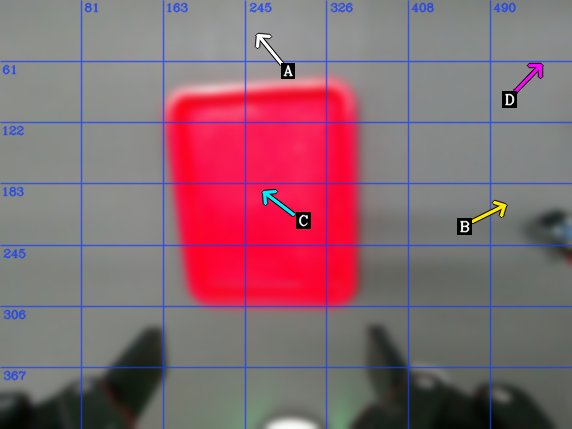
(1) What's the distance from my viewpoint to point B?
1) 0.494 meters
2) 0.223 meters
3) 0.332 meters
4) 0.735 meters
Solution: 1) 0.494 meters
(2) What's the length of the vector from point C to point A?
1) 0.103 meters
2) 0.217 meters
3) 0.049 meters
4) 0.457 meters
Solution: 2) 0.217 meters
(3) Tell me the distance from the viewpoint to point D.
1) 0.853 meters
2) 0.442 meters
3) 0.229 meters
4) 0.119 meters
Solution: 2) 0.442 meters
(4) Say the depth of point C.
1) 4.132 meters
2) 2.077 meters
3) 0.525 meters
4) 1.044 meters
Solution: 3) 0.525 meters
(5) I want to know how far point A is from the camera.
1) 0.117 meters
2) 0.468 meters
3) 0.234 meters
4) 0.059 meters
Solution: 2) 0.468 meters
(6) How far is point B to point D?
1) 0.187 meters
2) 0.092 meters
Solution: 1) 0.187 meters
